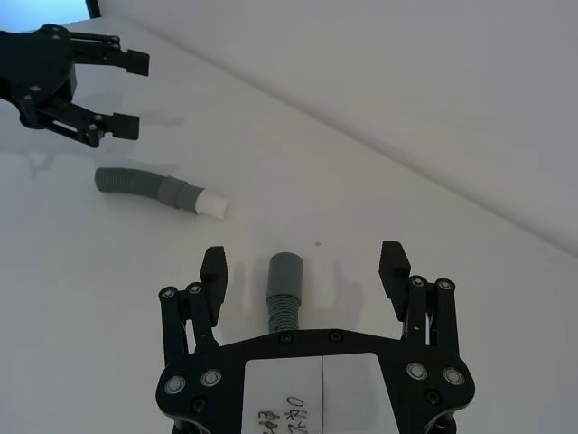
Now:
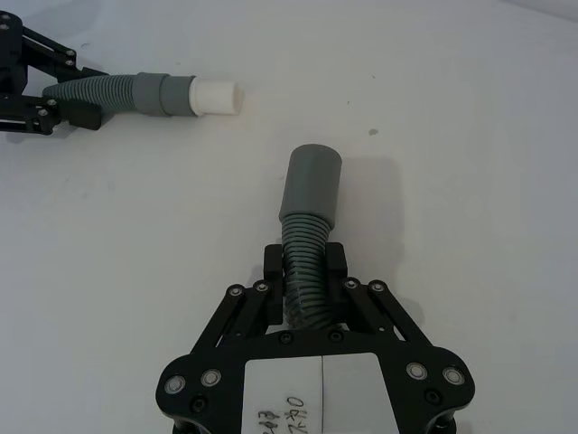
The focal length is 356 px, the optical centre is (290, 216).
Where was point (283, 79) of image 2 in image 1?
[260, 198]
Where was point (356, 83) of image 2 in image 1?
[308, 210]
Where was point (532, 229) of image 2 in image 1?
hidden
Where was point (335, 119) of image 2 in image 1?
[292, 232]
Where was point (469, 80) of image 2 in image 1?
[377, 221]
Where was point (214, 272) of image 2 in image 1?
hidden
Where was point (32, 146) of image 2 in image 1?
[64, 212]
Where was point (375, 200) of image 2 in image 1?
[312, 289]
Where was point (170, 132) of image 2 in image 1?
[176, 221]
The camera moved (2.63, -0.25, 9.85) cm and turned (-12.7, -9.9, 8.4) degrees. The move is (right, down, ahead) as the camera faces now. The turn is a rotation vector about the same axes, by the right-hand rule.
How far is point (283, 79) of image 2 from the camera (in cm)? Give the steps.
Same point in image 1: (260, 198)
Lens distortion: small
With the camera's turn undone = (260, 198) rotated by (12.7, 9.9, -8.4) degrees = (313, 117)
Parallax in y = 117 − 79 = 38 px
Pixels from centre = 117 − 216 = -99 px
Depth = (focal length × move down − pixels from centre × move ahead) ÷ parallax = (356 × (-0.25) − (-99) × 9.85) ÷ 38 = (-89 − (-975.15)) ÷ 38 = 886.15 ÷ 38 = 23.3 cm
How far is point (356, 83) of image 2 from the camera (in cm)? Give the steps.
Same point in image 1: (308, 210)
Lens distortion: small
With the camera's turn undone = (308, 210) rotated by (12.7, 9.9, -8.4) degrees = (365, 121)
Parallax in y = 121 − 83 = 38 px
Pixels from centre = 121 − 216 = -95 px
Depth = (focal length × move down − pixels from centre × move ahead) ÷ parallax = (356 × (-0.25) − (-95) × 9.85) ÷ 38 = (-89 − (-935.75)) ÷ 38 = 846.75 ÷ 38 = 22.3 cm
